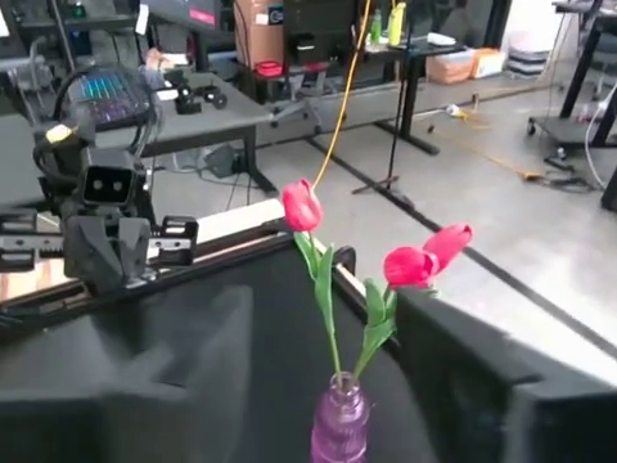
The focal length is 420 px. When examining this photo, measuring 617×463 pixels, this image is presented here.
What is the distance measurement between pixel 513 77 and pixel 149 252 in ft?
18.997

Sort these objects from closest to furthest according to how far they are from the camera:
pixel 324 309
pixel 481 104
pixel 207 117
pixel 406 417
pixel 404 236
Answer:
pixel 324 309
pixel 406 417
pixel 207 117
pixel 404 236
pixel 481 104

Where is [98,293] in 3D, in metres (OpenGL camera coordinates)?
(-0.364, -0.108, -0.703)

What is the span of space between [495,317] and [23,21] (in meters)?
3.500

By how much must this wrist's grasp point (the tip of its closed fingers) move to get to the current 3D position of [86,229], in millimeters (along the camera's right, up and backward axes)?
(-203, 20, -251)

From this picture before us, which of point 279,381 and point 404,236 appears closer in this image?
point 279,381

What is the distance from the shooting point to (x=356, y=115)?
406.3 centimetres

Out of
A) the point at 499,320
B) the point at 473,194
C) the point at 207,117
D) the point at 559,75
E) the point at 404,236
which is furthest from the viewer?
the point at 559,75

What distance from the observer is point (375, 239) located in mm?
2350

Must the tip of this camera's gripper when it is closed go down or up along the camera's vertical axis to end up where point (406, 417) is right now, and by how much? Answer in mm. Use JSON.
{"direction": "down", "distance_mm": 225}

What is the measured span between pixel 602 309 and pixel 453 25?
426.9 cm

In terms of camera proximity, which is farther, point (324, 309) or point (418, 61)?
point (418, 61)

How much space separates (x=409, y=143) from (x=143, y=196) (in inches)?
130.36

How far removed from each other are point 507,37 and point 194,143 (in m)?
5.340

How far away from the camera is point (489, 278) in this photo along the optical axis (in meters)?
2.111

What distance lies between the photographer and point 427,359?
8.6 cm

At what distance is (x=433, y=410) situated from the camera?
85mm

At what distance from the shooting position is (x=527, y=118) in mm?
4027

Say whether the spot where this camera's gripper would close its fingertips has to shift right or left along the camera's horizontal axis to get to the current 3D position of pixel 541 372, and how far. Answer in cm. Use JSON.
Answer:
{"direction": "right", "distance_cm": 2.9}

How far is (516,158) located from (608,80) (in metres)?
1.220

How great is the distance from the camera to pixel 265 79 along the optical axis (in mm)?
2345

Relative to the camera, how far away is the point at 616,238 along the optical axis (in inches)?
95.72

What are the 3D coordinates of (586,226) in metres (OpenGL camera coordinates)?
(1.649, 0.027, -2.525)

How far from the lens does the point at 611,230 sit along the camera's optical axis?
249.2 centimetres

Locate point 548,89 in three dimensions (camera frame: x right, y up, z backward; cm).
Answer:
(271.8, 161.6, -481.5)

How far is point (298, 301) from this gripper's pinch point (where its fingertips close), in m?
0.623

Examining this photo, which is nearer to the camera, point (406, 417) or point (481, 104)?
point (406, 417)
